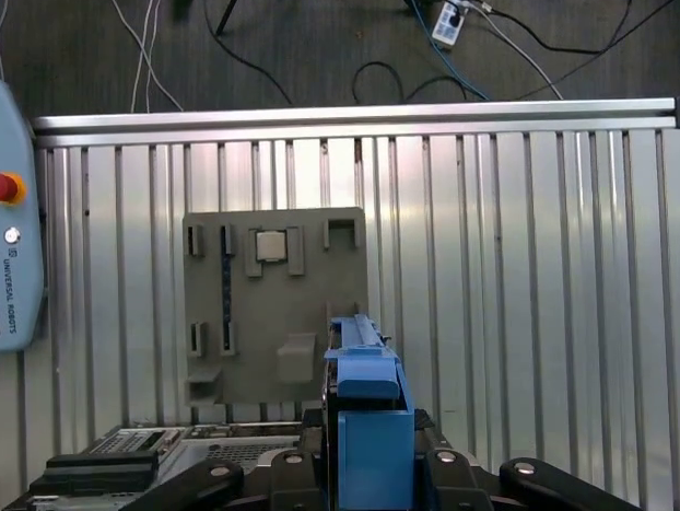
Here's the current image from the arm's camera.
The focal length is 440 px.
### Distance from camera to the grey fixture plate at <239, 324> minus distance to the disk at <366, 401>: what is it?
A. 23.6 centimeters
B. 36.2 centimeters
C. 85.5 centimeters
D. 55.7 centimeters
B.

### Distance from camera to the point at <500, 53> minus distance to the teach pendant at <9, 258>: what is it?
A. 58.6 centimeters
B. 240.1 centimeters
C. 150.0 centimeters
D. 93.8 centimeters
D.

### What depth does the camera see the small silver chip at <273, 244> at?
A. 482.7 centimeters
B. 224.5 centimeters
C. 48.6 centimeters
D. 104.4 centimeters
C.

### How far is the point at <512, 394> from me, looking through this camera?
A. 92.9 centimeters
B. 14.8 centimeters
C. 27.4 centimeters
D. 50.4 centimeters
D.

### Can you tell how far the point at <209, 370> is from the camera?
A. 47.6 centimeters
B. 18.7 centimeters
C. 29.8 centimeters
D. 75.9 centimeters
A.

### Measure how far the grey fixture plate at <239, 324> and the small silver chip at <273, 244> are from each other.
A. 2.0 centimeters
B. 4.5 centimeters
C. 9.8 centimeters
C.

